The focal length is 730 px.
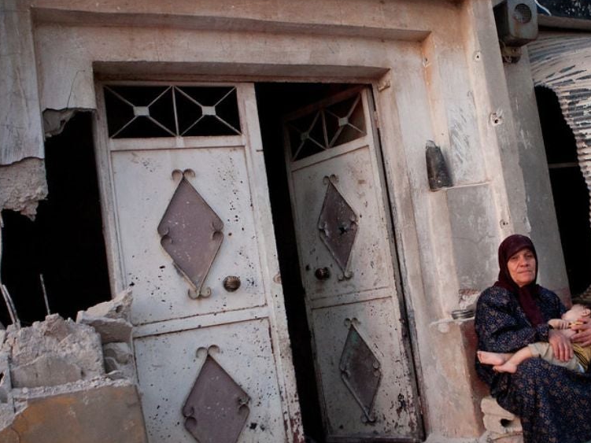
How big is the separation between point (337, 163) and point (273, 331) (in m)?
1.32

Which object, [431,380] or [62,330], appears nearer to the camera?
[62,330]

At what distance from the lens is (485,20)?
4.68 m

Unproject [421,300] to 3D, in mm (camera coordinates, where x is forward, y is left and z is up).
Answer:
(4504, -789, -498)

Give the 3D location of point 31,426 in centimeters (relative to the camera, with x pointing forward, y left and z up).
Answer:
(290, 102, -79)

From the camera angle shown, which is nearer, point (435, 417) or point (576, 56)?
point (435, 417)

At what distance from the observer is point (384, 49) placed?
463 centimetres

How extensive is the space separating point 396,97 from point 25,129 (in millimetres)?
2216

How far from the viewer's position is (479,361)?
3992 millimetres

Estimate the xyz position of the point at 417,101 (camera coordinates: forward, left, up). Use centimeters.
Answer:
(466, -79, 77)

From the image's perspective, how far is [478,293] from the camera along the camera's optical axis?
435cm

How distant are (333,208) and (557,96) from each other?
1.88 meters

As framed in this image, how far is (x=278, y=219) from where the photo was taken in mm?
6583

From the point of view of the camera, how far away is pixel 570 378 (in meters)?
3.59

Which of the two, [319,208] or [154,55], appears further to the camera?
[319,208]

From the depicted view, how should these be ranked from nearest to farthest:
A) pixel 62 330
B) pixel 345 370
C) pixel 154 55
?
pixel 62 330
pixel 154 55
pixel 345 370

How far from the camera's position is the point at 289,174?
5358 mm

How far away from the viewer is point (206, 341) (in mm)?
4140

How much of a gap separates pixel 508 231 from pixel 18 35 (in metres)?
2.93

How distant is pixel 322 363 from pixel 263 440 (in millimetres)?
1091

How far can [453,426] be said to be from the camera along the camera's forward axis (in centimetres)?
429

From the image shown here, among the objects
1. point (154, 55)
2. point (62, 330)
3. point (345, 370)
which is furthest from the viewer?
point (345, 370)

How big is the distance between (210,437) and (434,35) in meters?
2.81
